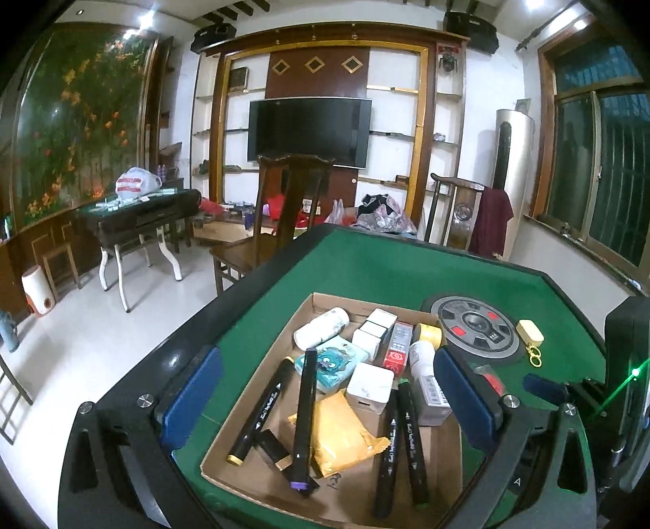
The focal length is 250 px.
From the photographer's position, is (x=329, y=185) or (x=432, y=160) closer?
(x=432, y=160)

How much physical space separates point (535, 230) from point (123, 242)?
288.2 cm

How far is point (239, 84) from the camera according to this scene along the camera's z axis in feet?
6.500

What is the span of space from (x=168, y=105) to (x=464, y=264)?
3.631m

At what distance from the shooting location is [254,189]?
2495 millimetres

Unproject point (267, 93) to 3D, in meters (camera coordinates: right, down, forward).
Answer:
(-0.595, -1.874, 1.992)

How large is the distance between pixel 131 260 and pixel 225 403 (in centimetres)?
253.0

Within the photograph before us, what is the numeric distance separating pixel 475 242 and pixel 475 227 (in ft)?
0.278

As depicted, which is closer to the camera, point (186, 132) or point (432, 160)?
point (432, 160)

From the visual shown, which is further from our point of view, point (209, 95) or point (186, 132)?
point (186, 132)

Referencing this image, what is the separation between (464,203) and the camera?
4.003 feet

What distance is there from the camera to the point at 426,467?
0.165 m

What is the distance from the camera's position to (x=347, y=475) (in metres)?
0.161

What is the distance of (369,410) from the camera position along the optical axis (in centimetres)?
22.0

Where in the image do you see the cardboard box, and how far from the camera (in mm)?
[269,358], 245 mm

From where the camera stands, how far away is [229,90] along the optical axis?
2034mm

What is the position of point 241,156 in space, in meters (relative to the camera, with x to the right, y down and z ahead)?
(-0.903, -1.299, 2.357)

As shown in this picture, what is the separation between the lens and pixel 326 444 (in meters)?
0.168
